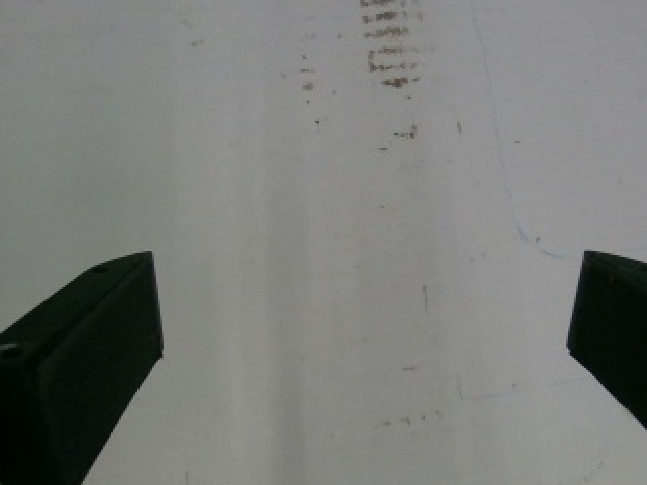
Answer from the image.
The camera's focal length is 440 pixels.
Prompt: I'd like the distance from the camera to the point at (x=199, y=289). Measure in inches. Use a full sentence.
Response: The camera is separated from the point at (x=199, y=289) by 9.1 inches.

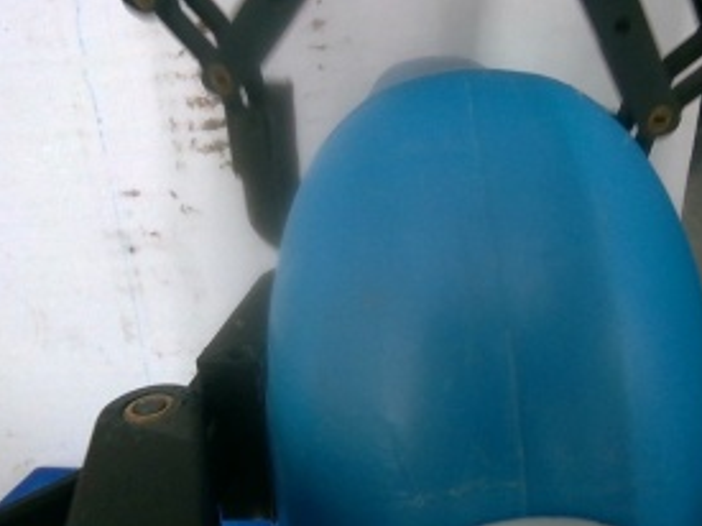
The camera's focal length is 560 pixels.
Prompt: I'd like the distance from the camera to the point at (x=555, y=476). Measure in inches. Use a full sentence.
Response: The camera is separated from the point at (x=555, y=476) by 2.4 inches.

